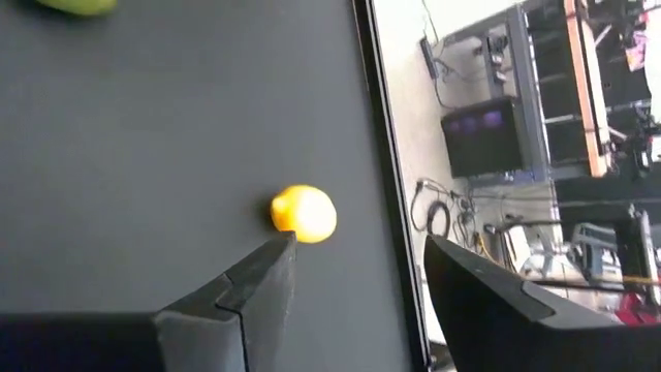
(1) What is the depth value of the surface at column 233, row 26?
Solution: ~32.2 cm
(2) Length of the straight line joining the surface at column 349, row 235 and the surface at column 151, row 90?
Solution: ~25.6 cm
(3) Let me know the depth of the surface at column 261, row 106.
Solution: ~33.5 cm
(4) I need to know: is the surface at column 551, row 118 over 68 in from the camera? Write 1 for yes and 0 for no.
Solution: 1
